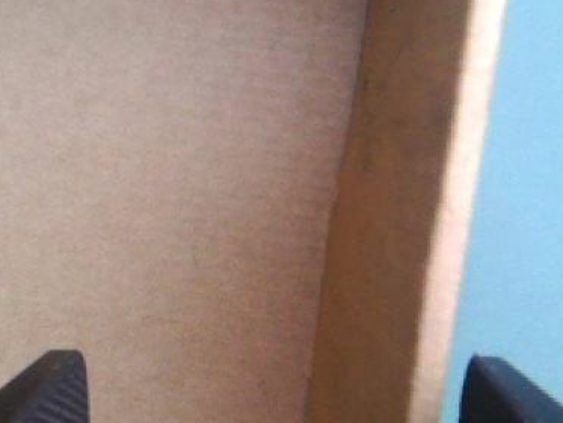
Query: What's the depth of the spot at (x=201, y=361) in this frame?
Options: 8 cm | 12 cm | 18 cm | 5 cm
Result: 18 cm
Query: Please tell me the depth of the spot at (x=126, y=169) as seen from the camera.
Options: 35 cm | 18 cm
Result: 18 cm
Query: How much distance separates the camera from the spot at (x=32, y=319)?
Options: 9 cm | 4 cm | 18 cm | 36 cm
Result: 18 cm
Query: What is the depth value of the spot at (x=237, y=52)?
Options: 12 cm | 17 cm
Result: 17 cm
